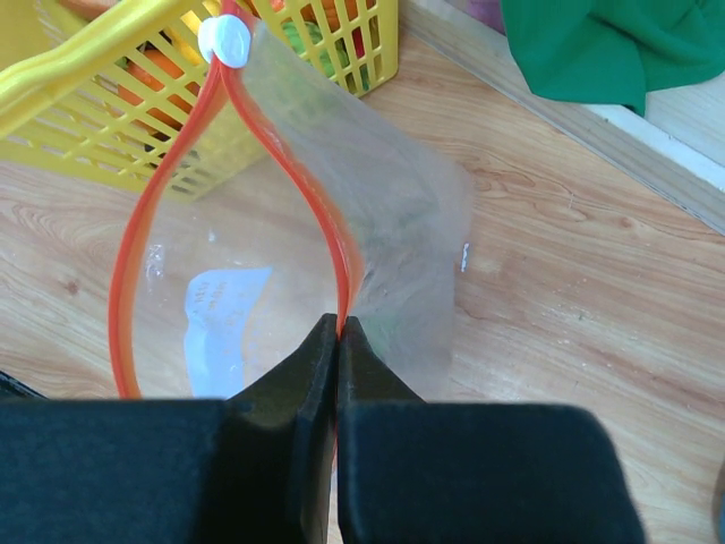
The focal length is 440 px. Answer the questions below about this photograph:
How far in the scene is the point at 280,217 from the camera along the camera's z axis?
436mm

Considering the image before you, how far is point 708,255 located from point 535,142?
0.167 meters

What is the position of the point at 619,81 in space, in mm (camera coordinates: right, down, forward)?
(202, -146, 338)

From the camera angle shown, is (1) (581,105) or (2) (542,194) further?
(2) (542,194)

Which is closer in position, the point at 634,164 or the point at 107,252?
the point at 634,164

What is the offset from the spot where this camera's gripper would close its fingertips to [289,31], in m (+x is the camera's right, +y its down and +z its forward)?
(-0.042, -0.184, 0.153)

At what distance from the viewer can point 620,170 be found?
1.238 feet

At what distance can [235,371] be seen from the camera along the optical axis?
422mm

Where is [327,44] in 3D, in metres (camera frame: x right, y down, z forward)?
(-0.023, -0.166, 0.324)

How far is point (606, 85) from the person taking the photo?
336 millimetres

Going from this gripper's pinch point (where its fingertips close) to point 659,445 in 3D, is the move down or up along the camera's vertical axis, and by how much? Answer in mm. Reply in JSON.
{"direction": "down", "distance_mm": 119}

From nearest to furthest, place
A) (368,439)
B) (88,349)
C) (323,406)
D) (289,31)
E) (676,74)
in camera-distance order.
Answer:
(368,439)
(323,406)
(289,31)
(676,74)
(88,349)

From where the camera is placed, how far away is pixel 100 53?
211 mm

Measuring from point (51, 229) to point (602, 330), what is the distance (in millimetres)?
574

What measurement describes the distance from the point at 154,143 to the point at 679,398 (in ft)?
1.479

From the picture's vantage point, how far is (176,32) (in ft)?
0.793

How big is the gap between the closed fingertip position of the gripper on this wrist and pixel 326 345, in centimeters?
3.6

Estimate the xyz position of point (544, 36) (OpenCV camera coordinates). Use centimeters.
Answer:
(12.5, -15.6, 29.4)

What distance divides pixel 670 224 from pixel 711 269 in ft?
0.152

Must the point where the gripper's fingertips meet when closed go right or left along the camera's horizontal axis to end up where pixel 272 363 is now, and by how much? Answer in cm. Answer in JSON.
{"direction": "left", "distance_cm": 7.6}

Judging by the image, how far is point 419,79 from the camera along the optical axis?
0.427 m

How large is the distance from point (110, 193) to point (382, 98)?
0.315 m

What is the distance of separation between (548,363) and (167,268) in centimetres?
37.7

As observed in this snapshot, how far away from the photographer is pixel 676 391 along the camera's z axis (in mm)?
345

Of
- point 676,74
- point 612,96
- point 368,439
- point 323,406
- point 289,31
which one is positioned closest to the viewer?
point 368,439

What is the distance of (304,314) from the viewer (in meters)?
0.418

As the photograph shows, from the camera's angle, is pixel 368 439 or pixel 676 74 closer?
pixel 368 439
